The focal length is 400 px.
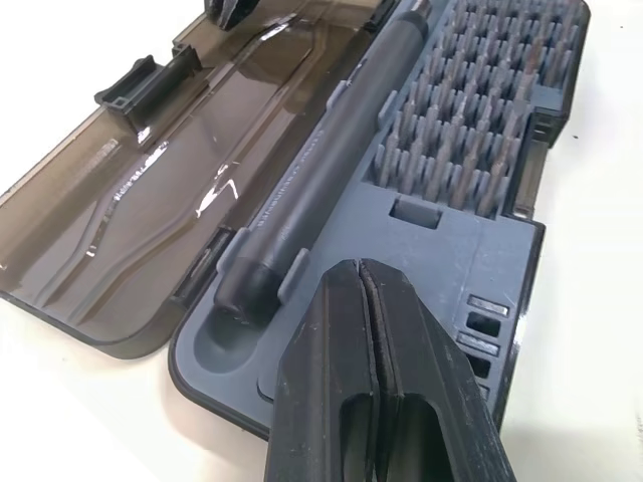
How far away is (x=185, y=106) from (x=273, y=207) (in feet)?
0.262

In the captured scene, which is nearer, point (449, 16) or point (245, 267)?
point (245, 267)

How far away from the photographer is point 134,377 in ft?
0.347

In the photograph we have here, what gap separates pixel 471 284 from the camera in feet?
0.336

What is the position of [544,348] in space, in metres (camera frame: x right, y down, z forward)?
(0.056, 0.027, 0.099)

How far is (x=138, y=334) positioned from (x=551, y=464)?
4.11 inches

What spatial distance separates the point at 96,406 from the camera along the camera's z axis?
0.104m

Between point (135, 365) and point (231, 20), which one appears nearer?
point (135, 365)

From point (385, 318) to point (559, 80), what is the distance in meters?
0.109

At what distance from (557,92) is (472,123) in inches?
1.08

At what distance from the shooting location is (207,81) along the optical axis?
172 mm

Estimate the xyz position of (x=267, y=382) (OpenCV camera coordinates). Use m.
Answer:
(-0.012, 0.031, 0.087)

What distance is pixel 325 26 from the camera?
0.591ft

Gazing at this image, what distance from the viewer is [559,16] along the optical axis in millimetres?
145

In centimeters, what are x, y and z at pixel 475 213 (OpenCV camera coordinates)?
(4.8, -0.9, 12.3)

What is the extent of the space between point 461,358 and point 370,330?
1.9 centimetres

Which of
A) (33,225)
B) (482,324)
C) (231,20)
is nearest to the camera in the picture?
(482,324)

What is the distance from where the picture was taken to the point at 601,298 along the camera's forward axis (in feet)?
0.348

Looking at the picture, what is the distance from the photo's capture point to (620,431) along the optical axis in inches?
3.60

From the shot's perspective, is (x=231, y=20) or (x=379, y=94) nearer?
(x=379, y=94)

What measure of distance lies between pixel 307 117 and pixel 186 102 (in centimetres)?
5.9

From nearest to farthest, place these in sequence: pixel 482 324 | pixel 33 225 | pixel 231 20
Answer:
pixel 482 324 → pixel 33 225 → pixel 231 20

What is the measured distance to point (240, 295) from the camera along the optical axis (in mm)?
99
